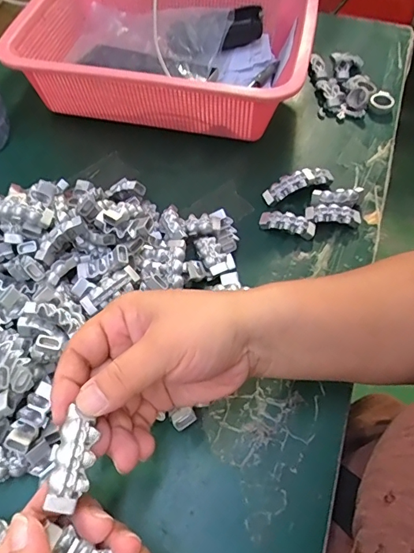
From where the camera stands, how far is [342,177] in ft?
1.441

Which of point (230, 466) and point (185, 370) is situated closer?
point (185, 370)

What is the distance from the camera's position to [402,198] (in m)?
1.392

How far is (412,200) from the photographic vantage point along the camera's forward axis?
1390 millimetres

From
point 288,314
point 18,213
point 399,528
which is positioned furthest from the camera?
point 18,213

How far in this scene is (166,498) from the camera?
0.926 feet

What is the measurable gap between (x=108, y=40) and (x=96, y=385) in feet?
1.451

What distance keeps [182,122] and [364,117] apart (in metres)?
0.200

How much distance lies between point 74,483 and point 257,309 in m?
0.129

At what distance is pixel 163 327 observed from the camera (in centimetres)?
22.4

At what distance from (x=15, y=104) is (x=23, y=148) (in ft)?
0.233

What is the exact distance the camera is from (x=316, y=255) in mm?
386

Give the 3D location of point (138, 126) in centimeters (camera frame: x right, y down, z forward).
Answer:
(-7.4, -16.1, 46.4)

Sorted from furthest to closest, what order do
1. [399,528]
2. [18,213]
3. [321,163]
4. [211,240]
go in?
[321,163] > [211,240] > [18,213] > [399,528]

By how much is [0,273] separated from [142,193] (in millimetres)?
139

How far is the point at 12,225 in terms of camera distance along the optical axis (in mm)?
341

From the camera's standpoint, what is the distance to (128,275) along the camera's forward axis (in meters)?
0.335

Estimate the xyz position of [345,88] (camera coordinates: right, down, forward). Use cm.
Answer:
(15.6, -21.3, 49.8)

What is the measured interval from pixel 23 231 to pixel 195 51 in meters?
0.271

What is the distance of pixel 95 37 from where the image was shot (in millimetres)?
515

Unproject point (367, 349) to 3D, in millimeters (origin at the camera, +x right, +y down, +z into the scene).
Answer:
(100, 46, 281)

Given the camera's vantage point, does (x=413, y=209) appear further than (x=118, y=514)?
Yes

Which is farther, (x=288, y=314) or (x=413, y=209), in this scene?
(x=413, y=209)
